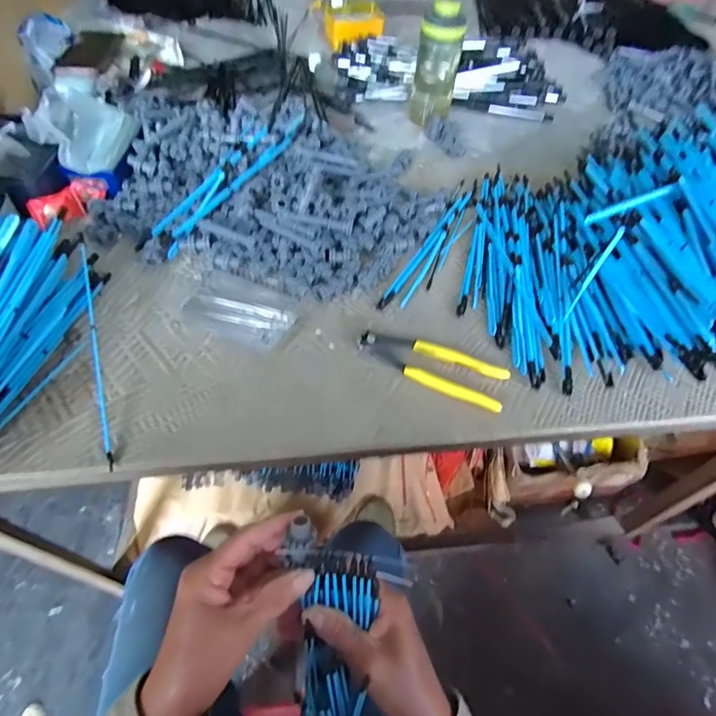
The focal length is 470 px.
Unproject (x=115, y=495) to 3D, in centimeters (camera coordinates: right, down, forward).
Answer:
(-56.5, 31.7, 116.3)

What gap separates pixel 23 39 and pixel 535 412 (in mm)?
890

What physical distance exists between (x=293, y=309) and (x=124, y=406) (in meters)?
0.199

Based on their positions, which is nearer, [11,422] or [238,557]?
[238,557]

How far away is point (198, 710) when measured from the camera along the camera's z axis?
312 millimetres

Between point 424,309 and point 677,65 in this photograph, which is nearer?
point 424,309

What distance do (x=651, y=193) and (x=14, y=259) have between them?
706 millimetres

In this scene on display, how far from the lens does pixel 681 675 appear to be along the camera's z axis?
3.297 ft

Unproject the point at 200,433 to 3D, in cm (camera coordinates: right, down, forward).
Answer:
(-15.3, 7.2, 47.7)

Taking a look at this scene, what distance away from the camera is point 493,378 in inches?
20.09

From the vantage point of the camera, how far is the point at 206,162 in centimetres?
66.9

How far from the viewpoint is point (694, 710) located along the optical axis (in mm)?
973

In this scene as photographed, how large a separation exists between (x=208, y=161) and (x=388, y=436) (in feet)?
1.567

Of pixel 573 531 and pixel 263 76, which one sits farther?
pixel 573 531

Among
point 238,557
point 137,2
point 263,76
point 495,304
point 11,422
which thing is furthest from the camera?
point 137,2

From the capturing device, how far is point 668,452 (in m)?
1.221

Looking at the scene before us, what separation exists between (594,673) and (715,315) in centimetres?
88.9

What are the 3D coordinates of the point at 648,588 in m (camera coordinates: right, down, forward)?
(0.653, 0.513, 1.083)

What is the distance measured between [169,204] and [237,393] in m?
0.293

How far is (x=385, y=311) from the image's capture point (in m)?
0.564

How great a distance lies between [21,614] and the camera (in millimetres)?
1021

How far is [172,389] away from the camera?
1.620ft

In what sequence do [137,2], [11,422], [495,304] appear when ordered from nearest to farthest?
[11,422]
[495,304]
[137,2]
